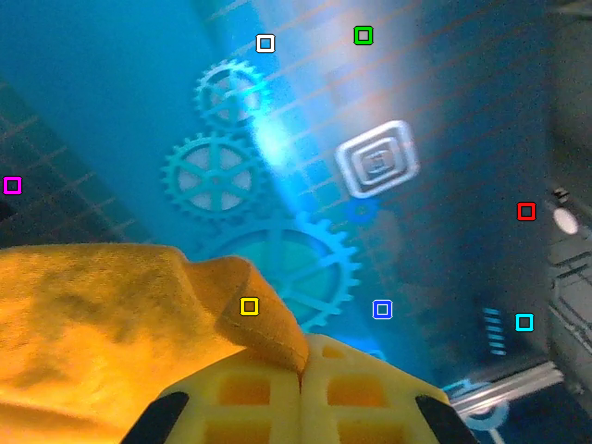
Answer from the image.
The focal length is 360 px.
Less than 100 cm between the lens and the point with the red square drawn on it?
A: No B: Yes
B
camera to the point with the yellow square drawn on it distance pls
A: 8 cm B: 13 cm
A
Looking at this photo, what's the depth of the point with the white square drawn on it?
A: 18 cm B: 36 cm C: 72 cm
B
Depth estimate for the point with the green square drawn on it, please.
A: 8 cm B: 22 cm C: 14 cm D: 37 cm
D
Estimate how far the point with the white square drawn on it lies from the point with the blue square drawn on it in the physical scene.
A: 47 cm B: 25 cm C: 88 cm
A
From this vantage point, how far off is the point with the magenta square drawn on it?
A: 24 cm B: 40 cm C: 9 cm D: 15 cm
B
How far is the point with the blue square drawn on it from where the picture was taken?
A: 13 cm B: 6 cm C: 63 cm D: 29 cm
C
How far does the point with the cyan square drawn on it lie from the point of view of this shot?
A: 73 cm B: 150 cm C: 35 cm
A
